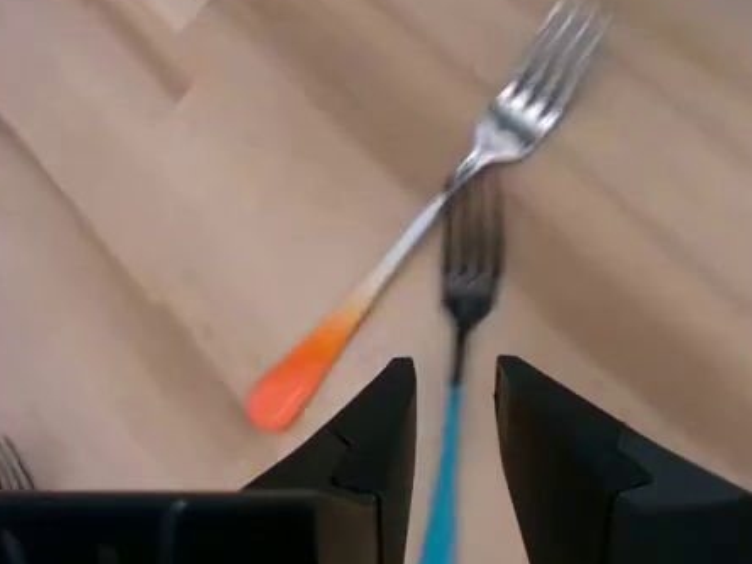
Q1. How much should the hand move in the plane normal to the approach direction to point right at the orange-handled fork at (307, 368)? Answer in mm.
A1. Left 51 mm, then down 53 mm

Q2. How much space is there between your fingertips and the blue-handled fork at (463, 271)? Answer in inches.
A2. Approximately 4.0 in

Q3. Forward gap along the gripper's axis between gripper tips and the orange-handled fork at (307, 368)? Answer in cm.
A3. Approximately 9.7 cm

